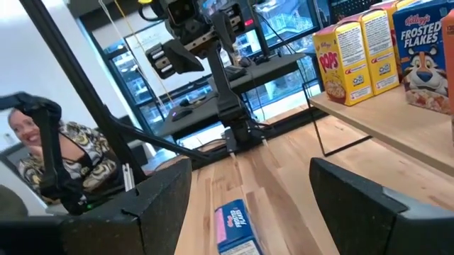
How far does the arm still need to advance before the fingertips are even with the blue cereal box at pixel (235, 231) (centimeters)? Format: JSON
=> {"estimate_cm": 10.4}
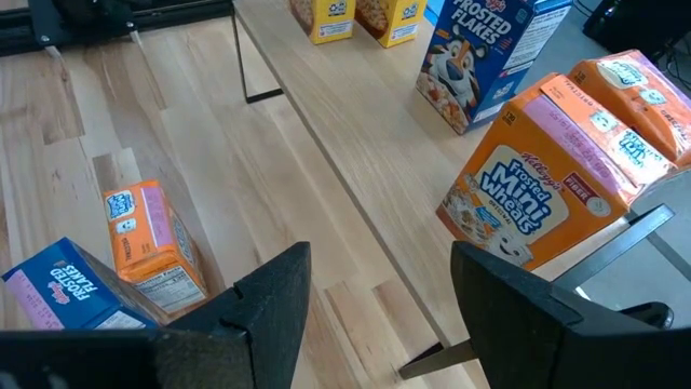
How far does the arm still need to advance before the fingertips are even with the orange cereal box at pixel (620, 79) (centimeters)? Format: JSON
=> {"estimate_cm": 9.6}
